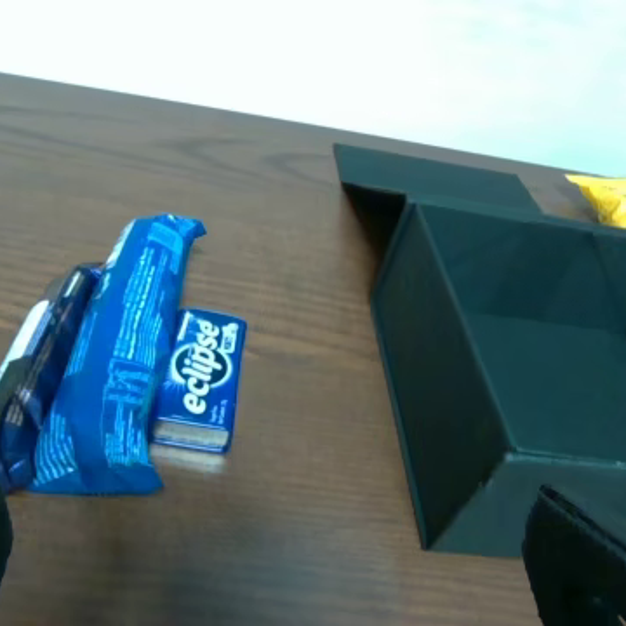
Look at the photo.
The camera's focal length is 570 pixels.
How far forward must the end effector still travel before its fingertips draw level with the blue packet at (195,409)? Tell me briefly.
Roughly 15.0 cm.
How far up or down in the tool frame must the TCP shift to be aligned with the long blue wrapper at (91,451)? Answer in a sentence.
It's 8.2 cm down in the gripper's frame.
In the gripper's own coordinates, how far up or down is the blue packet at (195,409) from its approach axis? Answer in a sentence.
Move the gripper 8.7 cm down.
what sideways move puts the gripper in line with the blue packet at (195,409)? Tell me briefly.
3.1 cm left.
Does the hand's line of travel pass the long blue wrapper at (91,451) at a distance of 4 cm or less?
no
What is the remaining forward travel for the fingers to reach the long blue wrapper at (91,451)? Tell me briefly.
11.3 cm or so.
